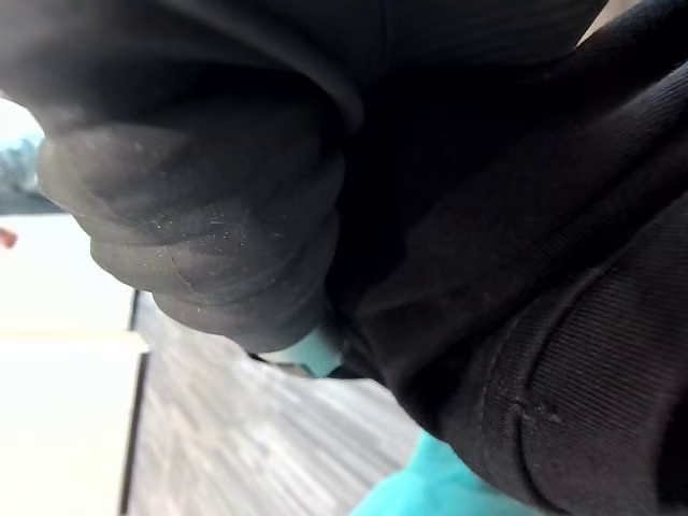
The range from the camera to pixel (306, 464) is 106.2 cm.
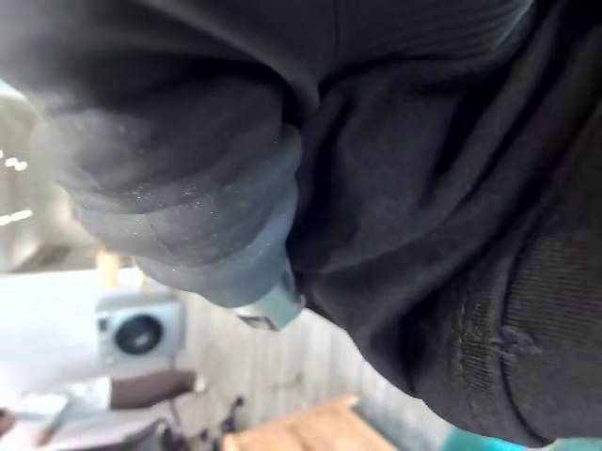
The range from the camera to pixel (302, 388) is 103.4 cm.
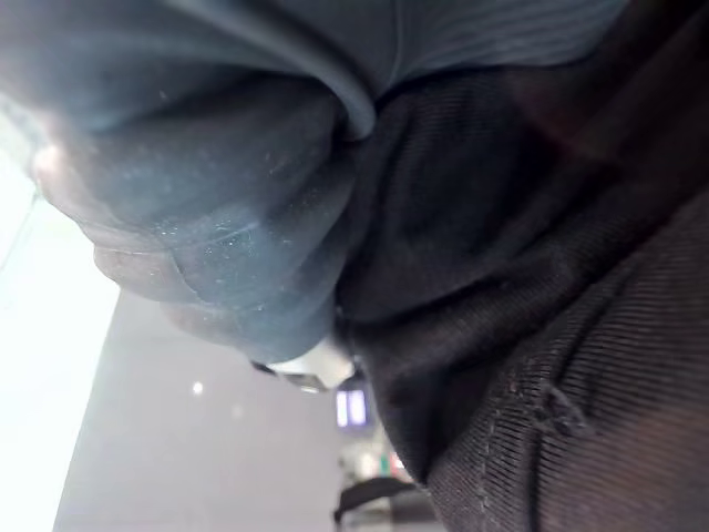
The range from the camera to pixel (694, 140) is 6.4 cm.
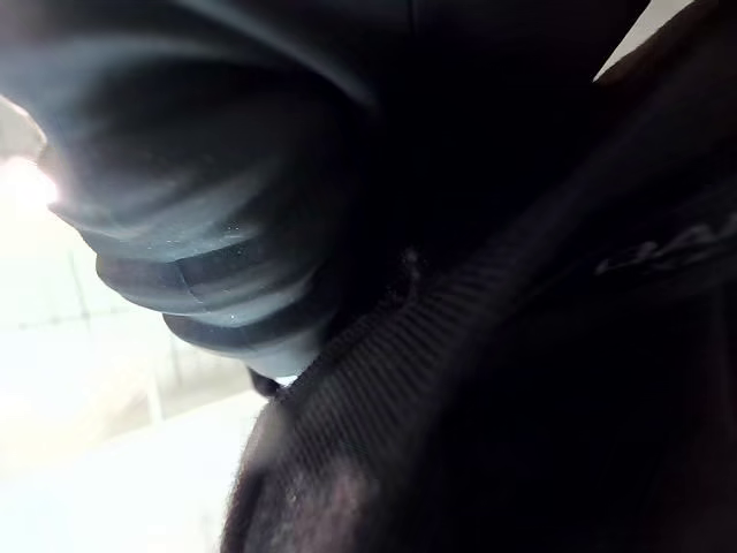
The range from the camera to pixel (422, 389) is 8.0 cm.
